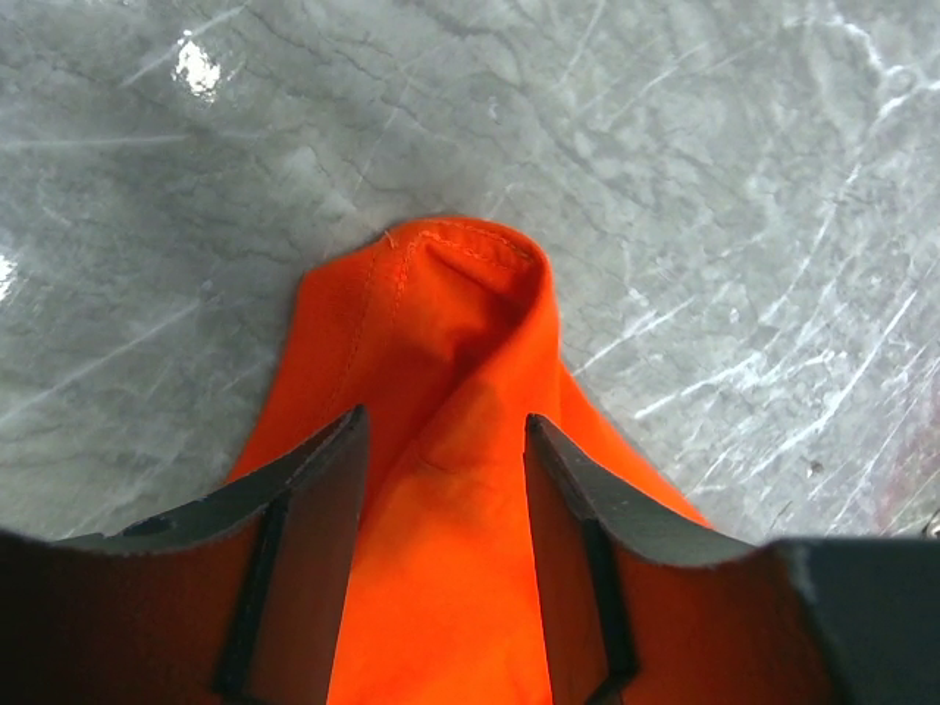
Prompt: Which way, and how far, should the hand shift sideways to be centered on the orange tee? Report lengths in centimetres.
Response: It's 0.6 cm left.

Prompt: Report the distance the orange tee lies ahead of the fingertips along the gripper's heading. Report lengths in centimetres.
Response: 3.7 cm in the pointing direction.

